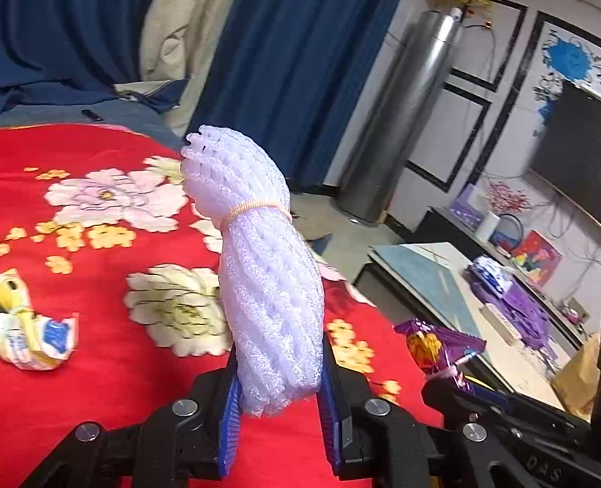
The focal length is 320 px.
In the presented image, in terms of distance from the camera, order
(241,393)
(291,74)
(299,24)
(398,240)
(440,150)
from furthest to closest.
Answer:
1. (398,240)
2. (440,150)
3. (291,74)
4. (299,24)
5. (241,393)

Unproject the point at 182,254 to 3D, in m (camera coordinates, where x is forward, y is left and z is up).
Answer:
(0.292, 0.111, -0.009)

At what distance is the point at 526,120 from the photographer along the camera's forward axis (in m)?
1.733

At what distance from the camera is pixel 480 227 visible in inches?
72.22

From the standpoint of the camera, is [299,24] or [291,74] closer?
[299,24]

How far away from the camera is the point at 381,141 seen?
2209mm

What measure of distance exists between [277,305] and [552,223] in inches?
89.47

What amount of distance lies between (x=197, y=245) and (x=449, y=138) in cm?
238.0

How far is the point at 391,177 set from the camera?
232.7 centimetres

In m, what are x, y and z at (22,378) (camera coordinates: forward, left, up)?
(0.121, 0.160, -0.074)

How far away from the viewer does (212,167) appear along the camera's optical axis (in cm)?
13.1

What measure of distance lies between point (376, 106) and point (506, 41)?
4.145 feet

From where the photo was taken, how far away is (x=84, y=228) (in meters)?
0.256

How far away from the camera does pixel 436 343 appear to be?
0.599 feet

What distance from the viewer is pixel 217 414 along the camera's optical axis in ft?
0.229

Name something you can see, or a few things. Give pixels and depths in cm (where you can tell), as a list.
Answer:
- yellow crumpled wrapper (8, 323): 12.4 cm
- white foam net (264, 274)

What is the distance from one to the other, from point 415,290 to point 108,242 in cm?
74.5
